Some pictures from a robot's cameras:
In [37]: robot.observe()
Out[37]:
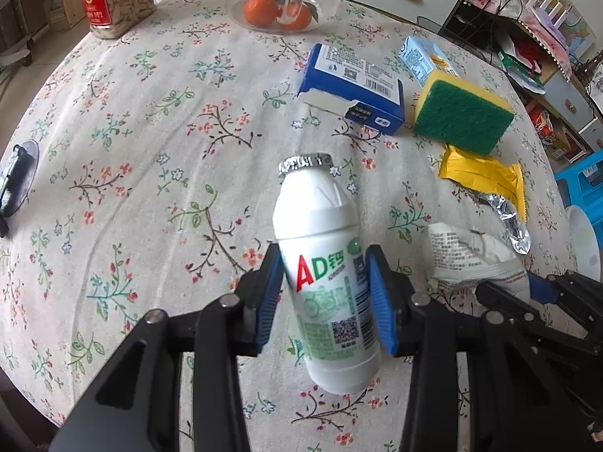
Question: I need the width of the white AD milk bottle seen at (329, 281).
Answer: about 3.3 cm

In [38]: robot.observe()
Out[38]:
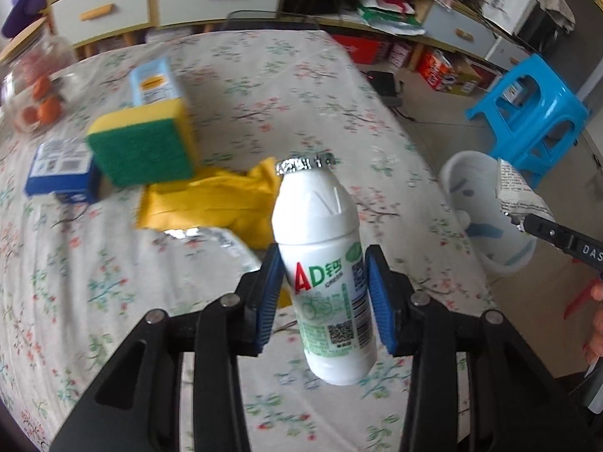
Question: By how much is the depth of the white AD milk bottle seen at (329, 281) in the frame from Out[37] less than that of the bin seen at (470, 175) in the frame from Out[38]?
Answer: 27.4 cm

